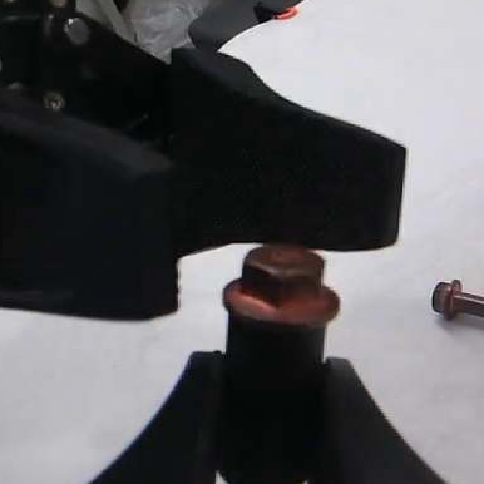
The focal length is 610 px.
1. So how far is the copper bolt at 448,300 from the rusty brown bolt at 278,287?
The 3D distance between the copper bolt at 448,300 and the rusty brown bolt at 278,287 comes to 20.6 cm.
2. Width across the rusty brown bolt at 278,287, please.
The real width of the rusty brown bolt at 278,287 is roughly 1.6 cm.
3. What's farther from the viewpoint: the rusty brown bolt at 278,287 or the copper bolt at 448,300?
In terms of distance to the camera, between the rusty brown bolt at 278,287 and the copper bolt at 448,300 the larger belongs to the copper bolt.
